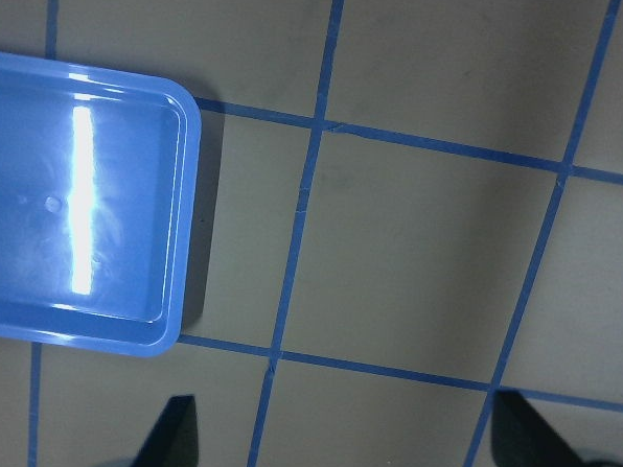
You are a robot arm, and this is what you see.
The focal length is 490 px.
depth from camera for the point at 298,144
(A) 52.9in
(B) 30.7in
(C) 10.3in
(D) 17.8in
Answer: (D)
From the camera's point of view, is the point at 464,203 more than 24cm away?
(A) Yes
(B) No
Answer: (A)
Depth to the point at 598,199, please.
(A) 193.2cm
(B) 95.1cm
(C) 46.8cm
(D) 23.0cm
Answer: (C)
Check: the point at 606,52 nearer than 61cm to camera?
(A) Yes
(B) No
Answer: (A)
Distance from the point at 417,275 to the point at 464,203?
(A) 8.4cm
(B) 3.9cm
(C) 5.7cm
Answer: (A)
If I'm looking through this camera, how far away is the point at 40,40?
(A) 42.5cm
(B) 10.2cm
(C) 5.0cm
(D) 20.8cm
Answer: (A)
